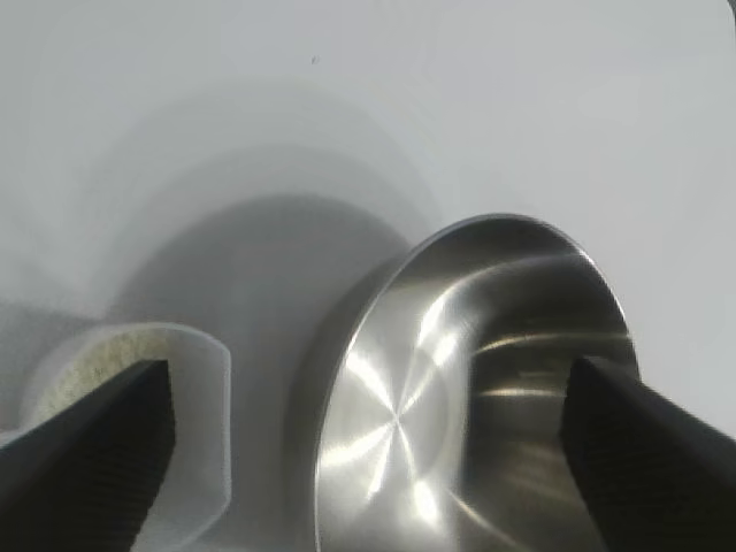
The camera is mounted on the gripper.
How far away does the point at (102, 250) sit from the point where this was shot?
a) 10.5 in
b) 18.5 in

a) 10.5 in

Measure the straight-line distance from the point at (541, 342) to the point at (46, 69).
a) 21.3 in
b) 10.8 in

b) 10.8 in

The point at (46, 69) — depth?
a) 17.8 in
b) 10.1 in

b) 10.1 in

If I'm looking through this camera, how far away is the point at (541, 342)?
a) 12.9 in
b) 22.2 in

a) 12.9 in

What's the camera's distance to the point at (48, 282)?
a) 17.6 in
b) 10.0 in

b) 10.0 in

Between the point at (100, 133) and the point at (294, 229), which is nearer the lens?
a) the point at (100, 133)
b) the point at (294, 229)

a) the point at (100, 133)

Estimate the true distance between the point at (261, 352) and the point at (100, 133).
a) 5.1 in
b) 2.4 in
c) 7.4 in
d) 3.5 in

a) 5.1 in

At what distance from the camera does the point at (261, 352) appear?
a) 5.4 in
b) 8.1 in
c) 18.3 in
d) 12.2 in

d) 12.2 in

